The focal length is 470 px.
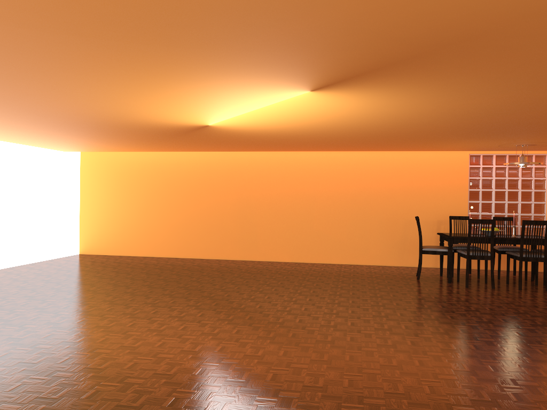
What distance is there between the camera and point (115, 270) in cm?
640

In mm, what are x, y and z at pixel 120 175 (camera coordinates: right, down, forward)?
(-2576, -501, 8003)

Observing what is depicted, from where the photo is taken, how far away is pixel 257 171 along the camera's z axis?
7597 mm

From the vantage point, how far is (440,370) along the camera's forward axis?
2.78m

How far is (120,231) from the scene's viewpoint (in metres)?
8.01

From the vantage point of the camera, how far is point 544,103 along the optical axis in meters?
3.42

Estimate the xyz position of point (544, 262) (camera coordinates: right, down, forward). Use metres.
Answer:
(3.09, 0.65, 5.40)

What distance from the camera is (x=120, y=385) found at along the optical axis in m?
2.49

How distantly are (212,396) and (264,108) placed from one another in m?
2.25

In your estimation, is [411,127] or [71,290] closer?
[411,127]

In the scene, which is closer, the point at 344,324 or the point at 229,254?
the point at 344,324

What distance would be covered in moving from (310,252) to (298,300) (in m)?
2.84

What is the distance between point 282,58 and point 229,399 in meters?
1.73

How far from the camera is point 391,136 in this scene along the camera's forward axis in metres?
5.27

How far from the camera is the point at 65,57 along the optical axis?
2.47 metres

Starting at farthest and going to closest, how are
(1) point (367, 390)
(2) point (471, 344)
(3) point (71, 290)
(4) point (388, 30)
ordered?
(3) point (71, 290)
(2) point (471, 344)
(1) point (367, 390)
(4) point (388, 30)

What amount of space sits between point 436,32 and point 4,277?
18.4 feet

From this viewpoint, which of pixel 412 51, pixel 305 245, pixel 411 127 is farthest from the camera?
pixel 305 245

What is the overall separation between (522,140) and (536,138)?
0.79 ft

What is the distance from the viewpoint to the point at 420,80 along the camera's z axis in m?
2.83

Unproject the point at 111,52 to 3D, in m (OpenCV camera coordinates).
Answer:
(-0.81, -0.77, 2.37)

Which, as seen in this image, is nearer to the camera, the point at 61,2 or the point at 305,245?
the point at 61,2

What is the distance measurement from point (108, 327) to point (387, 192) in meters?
4.87
